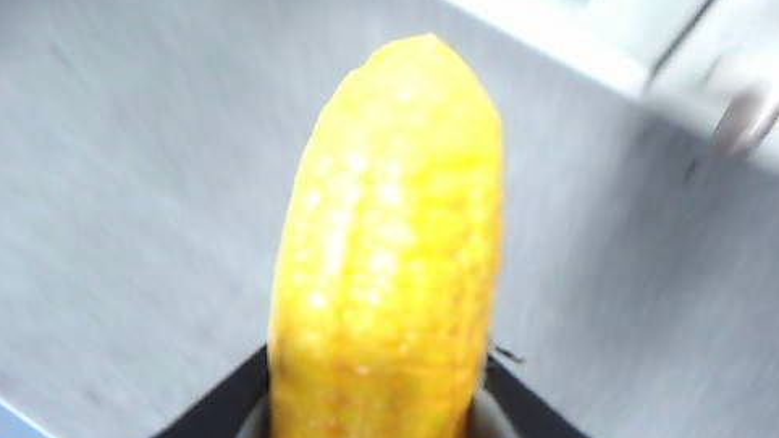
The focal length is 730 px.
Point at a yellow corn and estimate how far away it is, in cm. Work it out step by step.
Location: (388, 248)
Edges: (271, 313), (486, 343)
Size in pixels = √((486 - 271)² + (343 - 313)²) = 217 px
Actual size ≈ 3.1 cm
Distance from the camera = focal length × actual size / size in pixels = 730 × 3.1 / 217 = 10.4 cm
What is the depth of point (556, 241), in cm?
32.7
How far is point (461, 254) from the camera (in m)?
0.098
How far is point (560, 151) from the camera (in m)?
0.330
